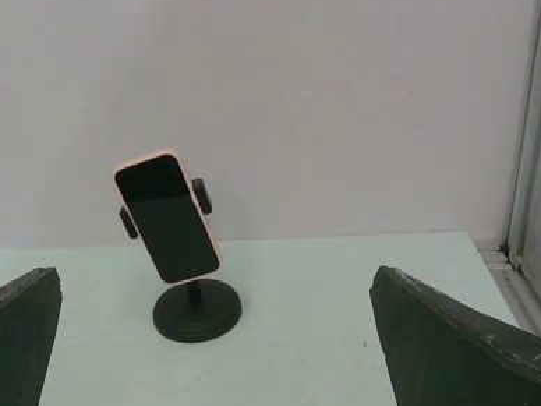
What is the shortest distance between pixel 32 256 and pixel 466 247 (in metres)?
0.642

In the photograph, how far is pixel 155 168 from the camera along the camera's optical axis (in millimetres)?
539

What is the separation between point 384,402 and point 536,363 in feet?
1.598

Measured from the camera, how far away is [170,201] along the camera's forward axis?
555 millimetres

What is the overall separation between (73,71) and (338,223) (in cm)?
42.9

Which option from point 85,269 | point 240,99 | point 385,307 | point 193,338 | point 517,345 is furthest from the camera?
point 85,269

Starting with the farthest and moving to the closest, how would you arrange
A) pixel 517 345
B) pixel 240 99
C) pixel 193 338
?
pixel 240 99, pixel 193 338, pixel 517 345

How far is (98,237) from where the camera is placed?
837 mm

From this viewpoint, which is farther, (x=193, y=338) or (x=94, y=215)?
(x=94, y=215)

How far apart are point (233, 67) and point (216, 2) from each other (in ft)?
0.273

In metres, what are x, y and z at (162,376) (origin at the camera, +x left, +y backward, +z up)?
(0.119, -0.585, -0.190)

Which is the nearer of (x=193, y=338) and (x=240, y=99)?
(x=193, y=338)

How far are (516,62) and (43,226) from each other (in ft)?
2.307

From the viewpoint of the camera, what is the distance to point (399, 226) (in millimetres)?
808

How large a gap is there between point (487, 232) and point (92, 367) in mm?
568

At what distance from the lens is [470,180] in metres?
0.771

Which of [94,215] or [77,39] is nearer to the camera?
[77,39]

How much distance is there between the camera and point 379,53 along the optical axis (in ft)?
2.298

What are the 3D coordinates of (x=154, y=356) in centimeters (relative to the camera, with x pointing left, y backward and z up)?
(13.4, -61.3, -17.6)

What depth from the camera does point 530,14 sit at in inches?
26.64

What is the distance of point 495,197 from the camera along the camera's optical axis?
782mm

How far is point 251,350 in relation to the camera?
2.007ft

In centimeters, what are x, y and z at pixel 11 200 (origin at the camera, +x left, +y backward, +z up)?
(40.2, -81.3, 0.5)
